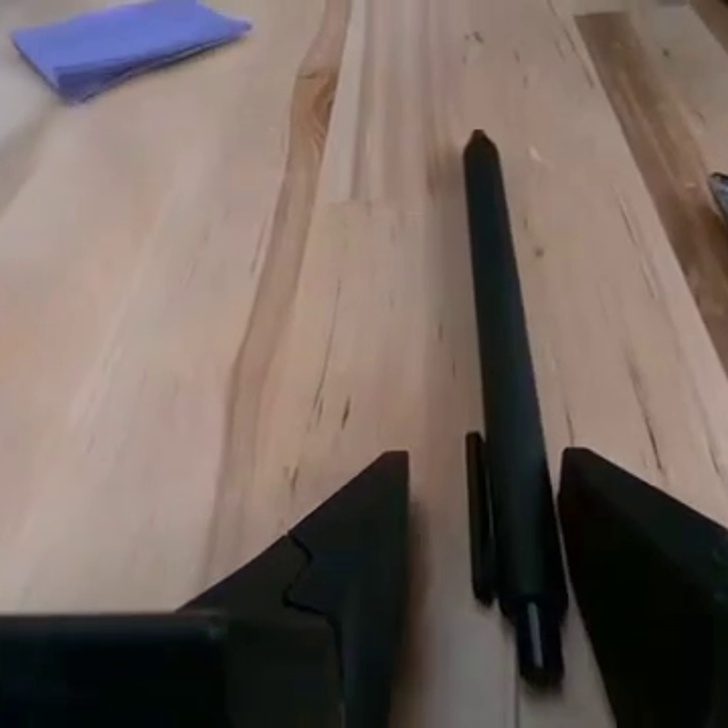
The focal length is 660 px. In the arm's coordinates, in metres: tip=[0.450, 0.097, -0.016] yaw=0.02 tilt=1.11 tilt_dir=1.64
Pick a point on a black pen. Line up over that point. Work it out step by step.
Black pen: at (508, 423)
Going straight down, the gripper lands at: (500, 475)
Offset right in the image ≈ 0.002 m
Offset up in the image ≈ 0.009 m
Image right, in the arm's axes = (cos(yaw), sin(yaw)) = (cos(0.02), sin(0.02)) = (1.000, 0.020)
Image up, in the arm's axes = (-sin(yaw), cos(yaw)) = (-0.020, 1.000)
Move = offset right × image right + offset up × image up = 0.002 × (1.000, 0.020) + 0.009 × (-0.020, 1.000) = (0.002, 0.009) m
New position = tip + move = (0.450, 0.097) + (0.002, 0.009) = (0.452, 0.106) m
Distance to move = √(0.002² + 0.009²) = 0.009 m
Lined up already (within 0.02 m)? 0.009 < 0.02, so yes
